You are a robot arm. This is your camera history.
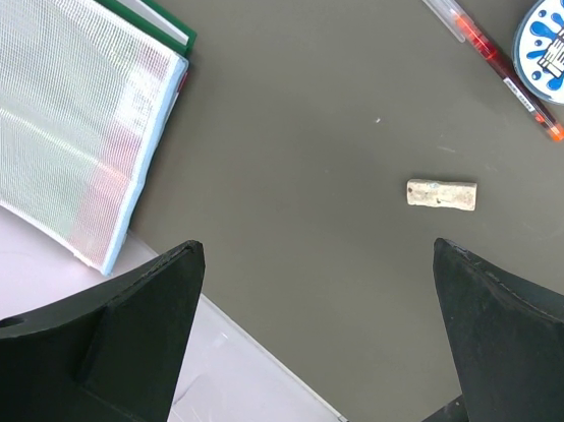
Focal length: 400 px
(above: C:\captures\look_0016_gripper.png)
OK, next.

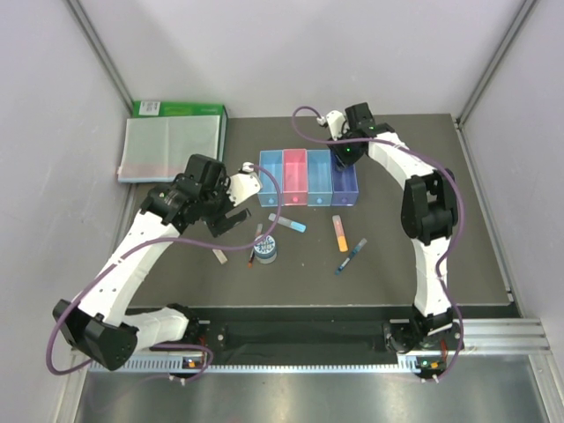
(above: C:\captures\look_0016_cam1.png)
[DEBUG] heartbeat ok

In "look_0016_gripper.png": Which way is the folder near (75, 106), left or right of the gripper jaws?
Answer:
Left for the folder near (75, 106).
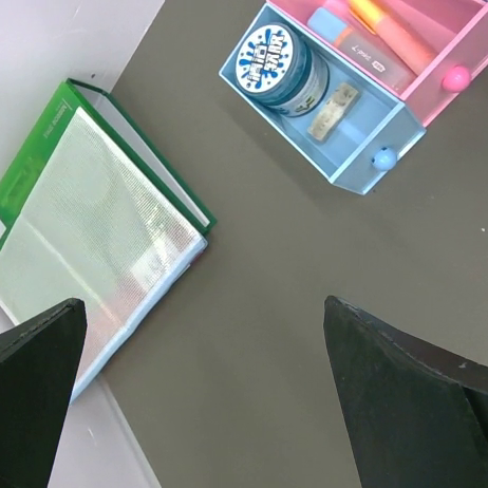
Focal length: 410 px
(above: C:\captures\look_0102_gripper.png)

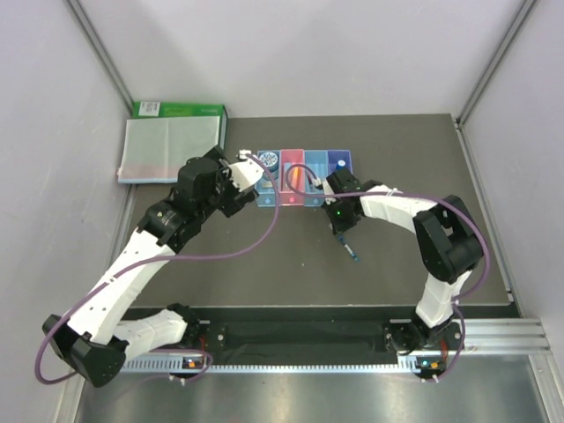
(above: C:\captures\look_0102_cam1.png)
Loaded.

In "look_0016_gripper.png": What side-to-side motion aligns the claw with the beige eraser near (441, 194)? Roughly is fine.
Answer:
10cm to the right, more or less.
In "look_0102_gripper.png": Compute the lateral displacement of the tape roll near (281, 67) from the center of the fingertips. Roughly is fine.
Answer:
Probably 7cm to the right.
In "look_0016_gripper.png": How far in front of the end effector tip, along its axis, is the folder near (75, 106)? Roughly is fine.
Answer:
Looks like 26cm.
